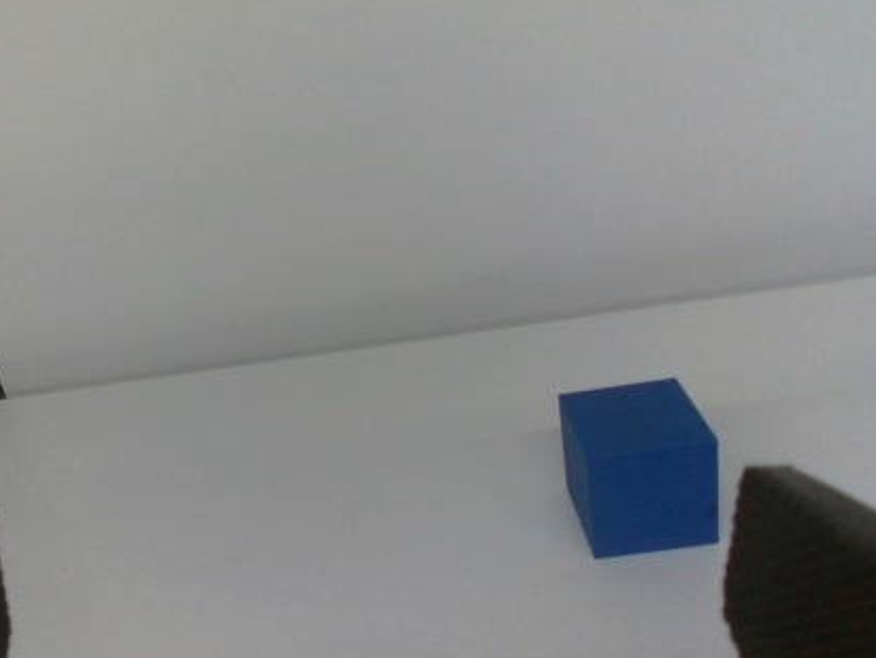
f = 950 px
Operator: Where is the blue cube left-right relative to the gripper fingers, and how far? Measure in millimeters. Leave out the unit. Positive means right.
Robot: +118
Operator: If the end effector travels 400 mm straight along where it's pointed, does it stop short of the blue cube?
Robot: No.
